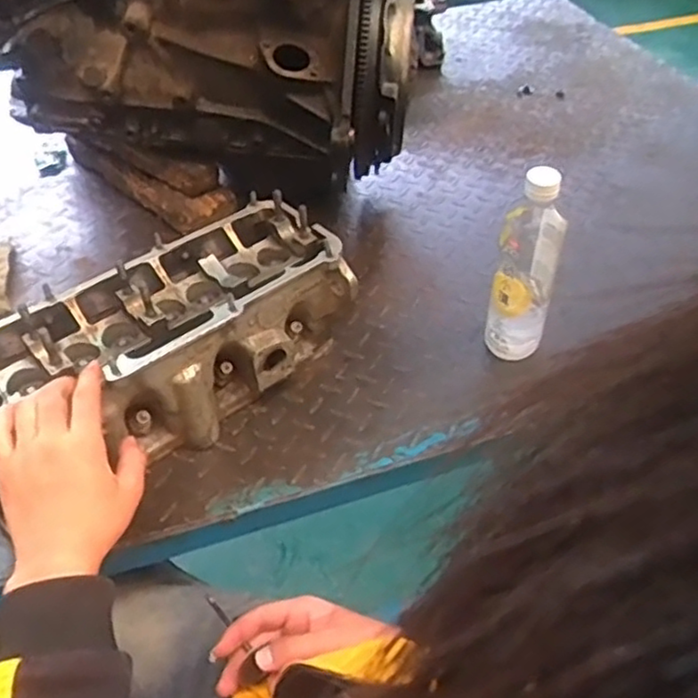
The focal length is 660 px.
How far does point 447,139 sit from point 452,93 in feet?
0.57

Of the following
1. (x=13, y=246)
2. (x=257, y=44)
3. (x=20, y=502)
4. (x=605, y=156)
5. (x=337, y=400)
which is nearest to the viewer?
(x=20, y=502)

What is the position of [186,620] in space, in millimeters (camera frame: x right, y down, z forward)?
(-157, 263, 643)

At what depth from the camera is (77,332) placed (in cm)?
61.2

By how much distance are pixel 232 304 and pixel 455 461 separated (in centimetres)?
27.3

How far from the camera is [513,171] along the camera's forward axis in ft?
3.44

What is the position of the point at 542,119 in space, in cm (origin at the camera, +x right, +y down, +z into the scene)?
(34.9, -41.3, 118.1)

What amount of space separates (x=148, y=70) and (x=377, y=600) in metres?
1.05

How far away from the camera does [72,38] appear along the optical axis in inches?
30.75

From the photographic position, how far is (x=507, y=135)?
112.8 centimetres

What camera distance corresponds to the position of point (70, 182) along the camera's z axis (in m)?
1.00

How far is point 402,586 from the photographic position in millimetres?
1368

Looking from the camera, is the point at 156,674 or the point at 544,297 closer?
the point at 156,674

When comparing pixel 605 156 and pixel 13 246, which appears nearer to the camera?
pixel 13 246

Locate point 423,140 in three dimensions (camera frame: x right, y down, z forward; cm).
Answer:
(12.6, -35.2, 110.7)

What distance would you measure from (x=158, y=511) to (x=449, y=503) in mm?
877

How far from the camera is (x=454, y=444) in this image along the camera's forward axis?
2.190 ft

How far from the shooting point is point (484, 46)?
4.547 feet

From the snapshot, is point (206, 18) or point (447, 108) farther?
point (447, 108)

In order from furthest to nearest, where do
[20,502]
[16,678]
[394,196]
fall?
[394,196] → [20,502] → [16,678]

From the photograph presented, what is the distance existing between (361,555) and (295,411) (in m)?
0.74

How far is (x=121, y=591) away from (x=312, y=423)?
0.27 m

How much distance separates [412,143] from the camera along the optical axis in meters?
1.09
